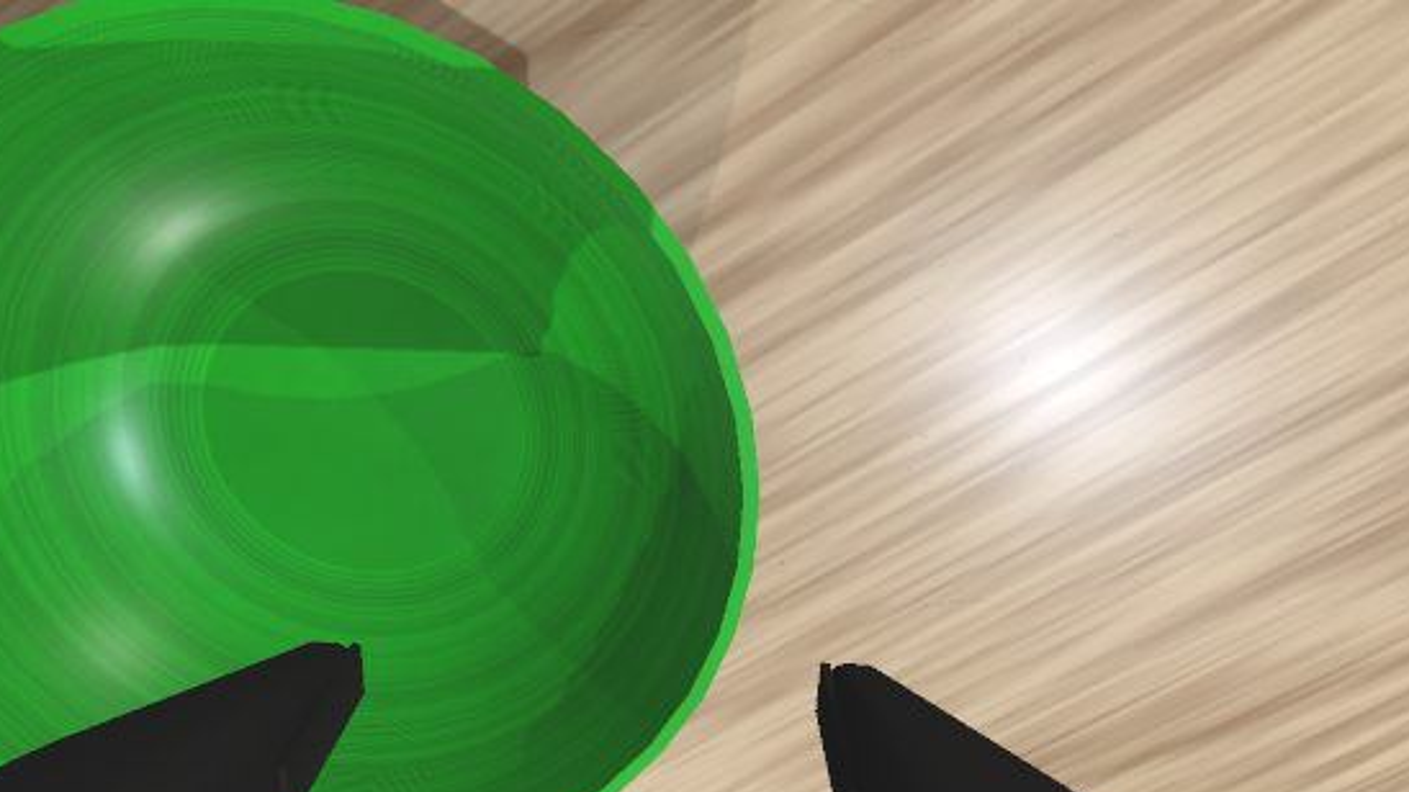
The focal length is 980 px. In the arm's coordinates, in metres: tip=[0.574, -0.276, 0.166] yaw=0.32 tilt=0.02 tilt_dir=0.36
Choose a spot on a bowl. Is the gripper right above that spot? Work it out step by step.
Bowl: at (294, 415)
Where the gripper would land: (622, 442)
Offset right in the picture ~ -0.075 m
Offset up in the picture ~ 0.001 m
Picture right, in the arm's axes = (cos(yaw), sin(yaw)) = (cos(0.32), sin(0.32)) = (0.949, 0.315)
Picture up, in the arm's axes = (-sin(yaw), cos(yaw)) = (-0.315, 0.949)
Move = offset right * picture right + offset up * picture up = -0.075 * (0.949, 0.315) + 0.001 * (-0.315, 0.949) = (-0.071, -0.023) m
New position = tip + move = (0.574, -0.276) + (-0.071, -0.023) = (0.503, -0.299) m
Distance to move = sqrt((-0.071)**2 + (-0.023)**2) = 0.075 m
Lined up (within 0.02 m)? 0.075 >= 0.02, so no
